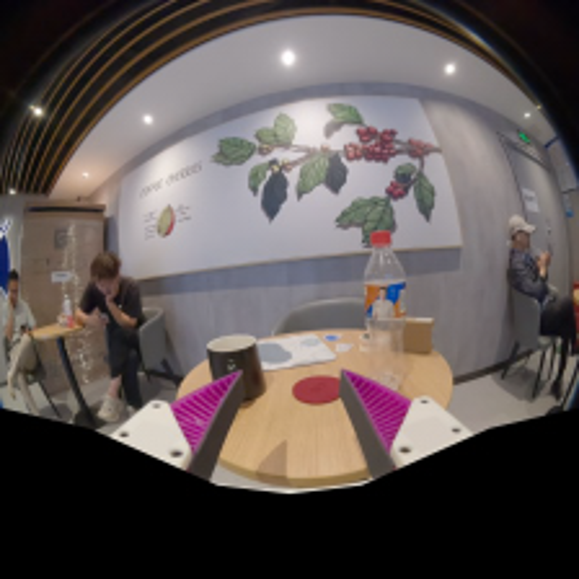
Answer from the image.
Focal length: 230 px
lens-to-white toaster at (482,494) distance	Not visible.
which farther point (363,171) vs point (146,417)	Point (363,171).
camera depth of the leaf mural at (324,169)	1.3 m.
